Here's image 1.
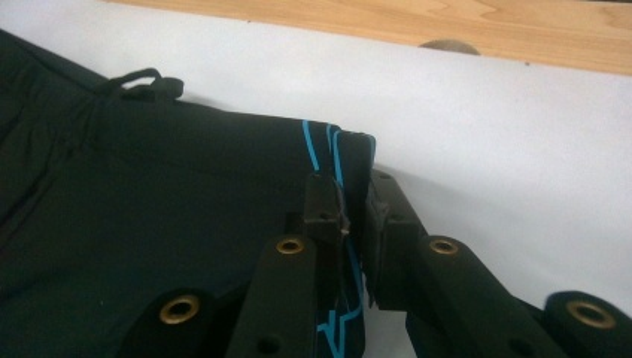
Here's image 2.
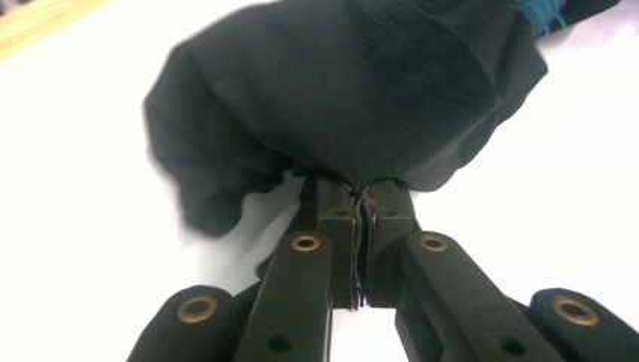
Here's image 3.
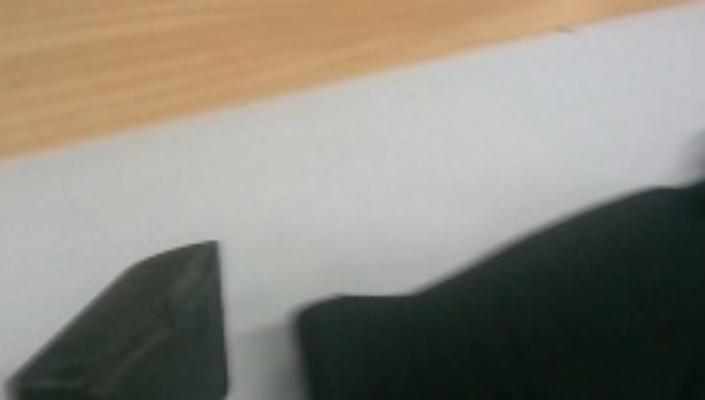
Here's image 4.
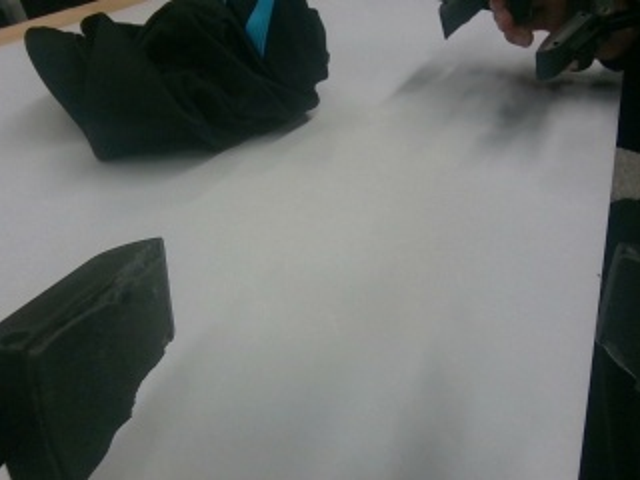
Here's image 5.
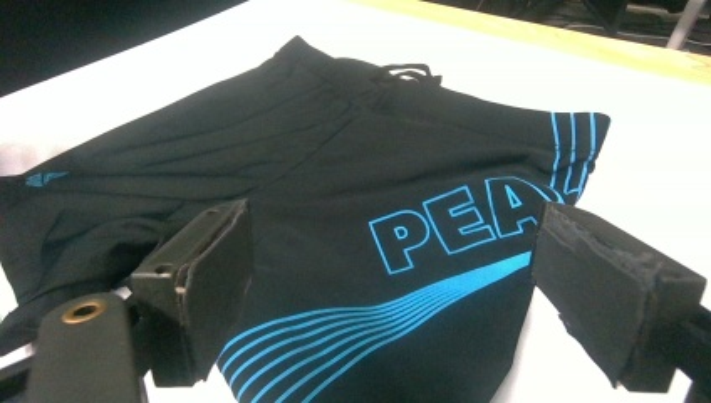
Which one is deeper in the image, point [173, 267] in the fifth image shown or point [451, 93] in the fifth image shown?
point [451, 93] in the fifth image shown
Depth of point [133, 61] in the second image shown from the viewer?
25.5 cm
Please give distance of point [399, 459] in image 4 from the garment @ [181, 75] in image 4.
22.8 cm
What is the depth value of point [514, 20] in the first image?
22.9 cm
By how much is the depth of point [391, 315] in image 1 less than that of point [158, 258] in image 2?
7.4 cm
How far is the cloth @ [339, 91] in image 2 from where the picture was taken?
10.1 cm
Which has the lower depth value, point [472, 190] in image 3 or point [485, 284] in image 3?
point [485, 284] in image 3
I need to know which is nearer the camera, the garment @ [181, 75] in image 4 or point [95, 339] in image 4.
point [95, 339] in image 4
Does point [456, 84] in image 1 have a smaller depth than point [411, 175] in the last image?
yes
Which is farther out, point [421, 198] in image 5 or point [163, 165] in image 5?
point [163, 165] in image 5
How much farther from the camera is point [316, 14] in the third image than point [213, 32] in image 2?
18.0 cm
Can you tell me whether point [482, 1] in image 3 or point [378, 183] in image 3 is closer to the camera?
point [378, 183] in image 3
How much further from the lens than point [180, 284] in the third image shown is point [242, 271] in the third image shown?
9.4 cm
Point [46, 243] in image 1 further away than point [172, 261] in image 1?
yes
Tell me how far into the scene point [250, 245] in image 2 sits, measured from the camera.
18.3 cm
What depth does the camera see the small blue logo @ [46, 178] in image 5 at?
30.8 cm
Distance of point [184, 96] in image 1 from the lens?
22.4 cm
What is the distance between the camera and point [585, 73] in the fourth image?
40.3 cm
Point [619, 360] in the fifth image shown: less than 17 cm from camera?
yes
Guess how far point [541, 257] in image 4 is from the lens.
22.8 cm
